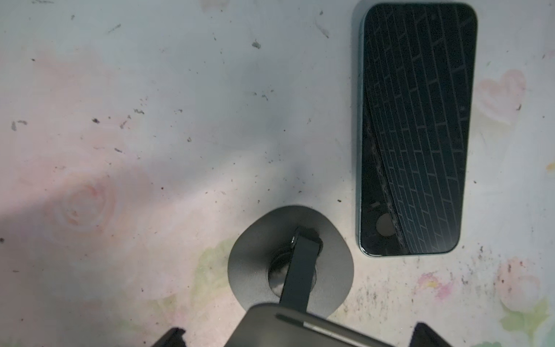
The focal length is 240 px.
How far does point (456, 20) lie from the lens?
0.486 feet

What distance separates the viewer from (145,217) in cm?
16.4

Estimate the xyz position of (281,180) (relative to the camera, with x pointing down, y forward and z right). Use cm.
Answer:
(0.5, 16.1, 0.4)

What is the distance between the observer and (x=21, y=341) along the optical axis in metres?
0.168

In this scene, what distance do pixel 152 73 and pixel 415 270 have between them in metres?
0.211

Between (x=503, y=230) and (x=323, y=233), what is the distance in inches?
5.22

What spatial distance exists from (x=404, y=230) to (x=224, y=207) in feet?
0.392

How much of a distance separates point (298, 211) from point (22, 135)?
0.565 feet

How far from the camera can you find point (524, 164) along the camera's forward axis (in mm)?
162

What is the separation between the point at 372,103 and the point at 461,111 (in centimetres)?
5.8

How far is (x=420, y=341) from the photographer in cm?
7.6

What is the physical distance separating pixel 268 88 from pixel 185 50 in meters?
0.053

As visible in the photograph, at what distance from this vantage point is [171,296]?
6.55 inches

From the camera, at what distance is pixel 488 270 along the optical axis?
0.542 feet

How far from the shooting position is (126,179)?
0.534 feet

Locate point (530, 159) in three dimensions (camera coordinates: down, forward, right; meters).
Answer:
(-0.010, 0.162, 0.178)

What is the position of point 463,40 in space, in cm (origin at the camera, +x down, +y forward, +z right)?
(-7.5, 14.9, 11.3)

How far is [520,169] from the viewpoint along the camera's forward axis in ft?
0.532
